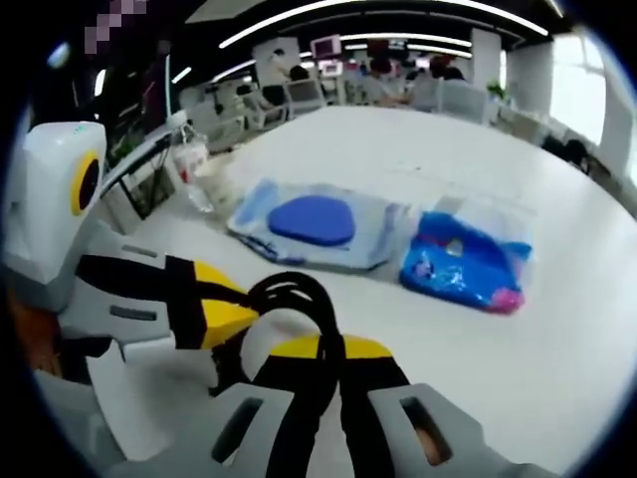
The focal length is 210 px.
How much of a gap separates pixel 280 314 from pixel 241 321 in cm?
6.5

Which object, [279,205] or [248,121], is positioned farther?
[248,121]

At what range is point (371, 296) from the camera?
0.181m

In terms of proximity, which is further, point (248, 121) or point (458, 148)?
point (248, 121)

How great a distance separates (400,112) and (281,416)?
0.900 m

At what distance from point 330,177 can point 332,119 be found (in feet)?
1.463

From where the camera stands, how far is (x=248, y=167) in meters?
0.423

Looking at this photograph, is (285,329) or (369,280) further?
(369,280)

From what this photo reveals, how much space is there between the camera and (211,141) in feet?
5.759

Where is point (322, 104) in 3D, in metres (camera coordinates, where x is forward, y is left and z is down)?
(2.044, 0.061, -1.589)

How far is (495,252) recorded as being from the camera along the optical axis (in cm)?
16.1

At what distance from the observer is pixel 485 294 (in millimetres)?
147

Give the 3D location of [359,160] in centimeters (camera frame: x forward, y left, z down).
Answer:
(37.1, -5.9, -15.3)

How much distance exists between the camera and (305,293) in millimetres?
147

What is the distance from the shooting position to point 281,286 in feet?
0.500

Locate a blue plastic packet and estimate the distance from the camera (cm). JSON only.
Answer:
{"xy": [463, 260], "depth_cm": 17.2}

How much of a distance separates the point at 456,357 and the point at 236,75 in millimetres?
5156

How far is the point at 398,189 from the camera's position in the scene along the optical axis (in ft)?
0.952

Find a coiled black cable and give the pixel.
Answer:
(300, 298)

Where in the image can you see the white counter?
[557,378]
